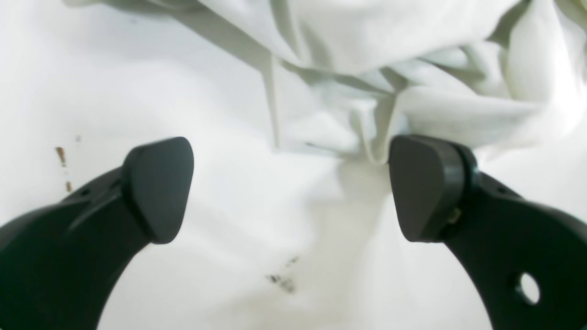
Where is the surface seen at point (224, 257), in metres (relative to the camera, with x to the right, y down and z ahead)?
(-0.035, 0.042, 0.117)

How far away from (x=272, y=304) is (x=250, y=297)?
0.037ft

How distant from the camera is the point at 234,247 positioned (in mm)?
117

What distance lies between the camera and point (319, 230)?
121 mm

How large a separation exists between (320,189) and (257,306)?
6.4 cm

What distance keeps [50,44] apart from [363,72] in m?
0.151

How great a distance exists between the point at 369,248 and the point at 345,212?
0.020 metres

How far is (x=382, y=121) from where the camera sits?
10.1 cm

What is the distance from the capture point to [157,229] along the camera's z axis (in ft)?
0.243

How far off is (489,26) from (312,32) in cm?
7.0

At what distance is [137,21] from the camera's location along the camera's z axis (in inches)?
4.86

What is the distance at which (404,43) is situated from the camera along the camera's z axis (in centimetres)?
9.4

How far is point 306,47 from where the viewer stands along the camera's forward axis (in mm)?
96

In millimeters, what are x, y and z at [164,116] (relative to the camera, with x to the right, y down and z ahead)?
(-66, -25, 122)

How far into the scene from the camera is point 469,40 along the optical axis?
0.319 ft

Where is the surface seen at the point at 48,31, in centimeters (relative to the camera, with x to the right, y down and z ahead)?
(-12.4, -6.8, 12.1)

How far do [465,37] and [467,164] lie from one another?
0.208 ft

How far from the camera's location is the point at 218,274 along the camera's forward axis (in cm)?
11.7
